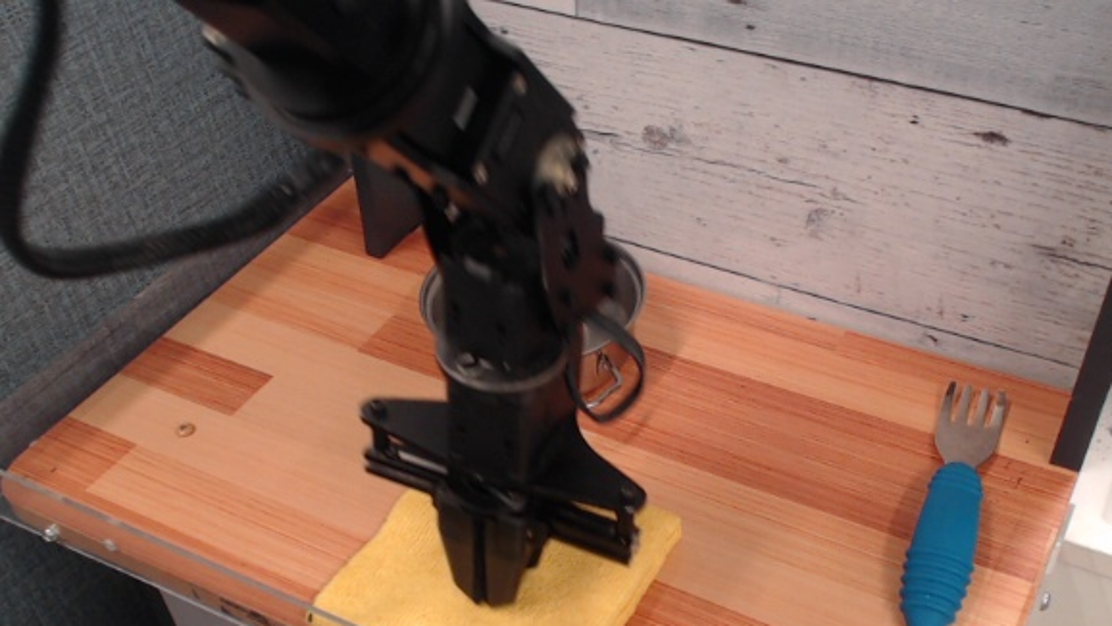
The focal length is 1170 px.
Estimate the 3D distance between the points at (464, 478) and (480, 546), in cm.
3.7
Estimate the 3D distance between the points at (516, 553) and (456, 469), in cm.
3.5
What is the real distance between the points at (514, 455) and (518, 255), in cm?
7.0
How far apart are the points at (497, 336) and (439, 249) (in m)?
0.031
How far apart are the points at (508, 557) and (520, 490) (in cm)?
2.7
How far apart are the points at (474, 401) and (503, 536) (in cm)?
5.5
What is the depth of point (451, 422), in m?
0.373
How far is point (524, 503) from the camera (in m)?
0.391
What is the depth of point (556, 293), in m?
0.326
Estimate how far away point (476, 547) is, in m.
0.421
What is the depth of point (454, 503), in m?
0.394
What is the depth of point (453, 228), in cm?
34.4
